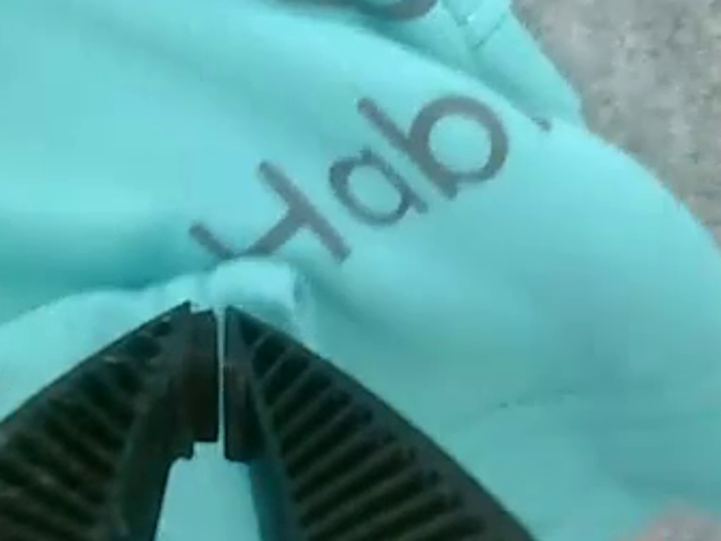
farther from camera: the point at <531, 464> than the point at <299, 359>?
Yes
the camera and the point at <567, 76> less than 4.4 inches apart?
No
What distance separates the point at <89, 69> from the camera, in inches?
5.1 inches
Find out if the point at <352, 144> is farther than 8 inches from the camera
No
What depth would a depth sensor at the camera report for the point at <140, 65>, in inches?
5.1 inches
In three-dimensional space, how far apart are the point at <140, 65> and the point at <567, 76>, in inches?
2.7 inches
